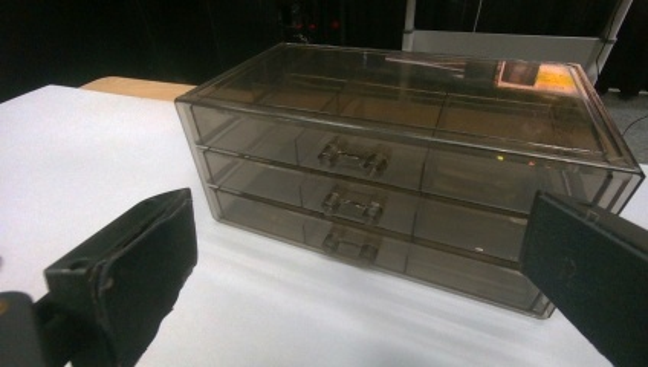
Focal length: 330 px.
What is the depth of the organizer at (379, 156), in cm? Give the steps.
Physical span ≈ 22.9 cm
Opposite edges: (199, 87), (619, 209)
Apparent span = √((619 - 199)² + (209 - 87)²) = 437 px
Distance = focal length × physical span / apparent span = 330 × 22.9 / 437 = 17.3 cm
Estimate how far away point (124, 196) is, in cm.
29.9
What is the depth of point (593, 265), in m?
0.068
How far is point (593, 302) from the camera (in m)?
0.069
